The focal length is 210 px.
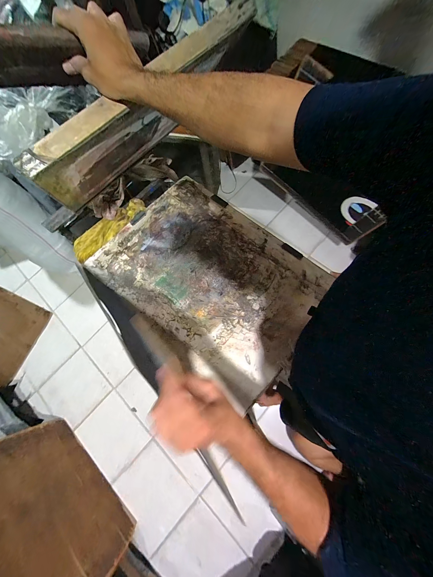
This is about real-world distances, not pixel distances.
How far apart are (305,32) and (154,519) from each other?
3.449 m

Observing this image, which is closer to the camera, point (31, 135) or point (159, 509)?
point (31, 135)

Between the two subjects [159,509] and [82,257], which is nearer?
[82,257]

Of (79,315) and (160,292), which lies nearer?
(160,292)

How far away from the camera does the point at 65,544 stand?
0.887 meters

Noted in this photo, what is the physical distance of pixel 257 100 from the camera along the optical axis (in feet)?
0.793

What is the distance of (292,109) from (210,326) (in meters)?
0.582

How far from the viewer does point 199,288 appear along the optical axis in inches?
29.39

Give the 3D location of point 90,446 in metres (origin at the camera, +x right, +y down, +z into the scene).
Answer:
(-0.798, 1.007, 1.320)

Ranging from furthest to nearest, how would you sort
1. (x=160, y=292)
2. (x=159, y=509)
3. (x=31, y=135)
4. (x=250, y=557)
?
1. (x=159, y=509)
2. (x=250, y=557)
3. (x=31, y=135)
4. (x=160, y=292)

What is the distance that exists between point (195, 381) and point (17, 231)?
5.527ft

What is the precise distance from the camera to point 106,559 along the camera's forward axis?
3.228ft

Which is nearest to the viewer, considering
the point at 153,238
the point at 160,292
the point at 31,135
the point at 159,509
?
the point at 160,292

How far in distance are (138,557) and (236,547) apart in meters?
0.525

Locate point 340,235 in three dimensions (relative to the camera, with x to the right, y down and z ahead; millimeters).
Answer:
(816, -350, 1363)

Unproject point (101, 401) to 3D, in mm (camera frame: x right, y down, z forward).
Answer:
(-811, 798, 1463)

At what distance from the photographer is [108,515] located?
111.6cm

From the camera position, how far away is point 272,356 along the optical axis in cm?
65.7

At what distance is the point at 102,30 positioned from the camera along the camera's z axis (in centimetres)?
30.0

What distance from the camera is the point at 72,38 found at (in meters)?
0.308

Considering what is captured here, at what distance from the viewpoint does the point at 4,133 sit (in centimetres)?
99.5

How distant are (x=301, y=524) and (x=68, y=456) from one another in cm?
147.6

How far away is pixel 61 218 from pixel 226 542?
70.41 inches
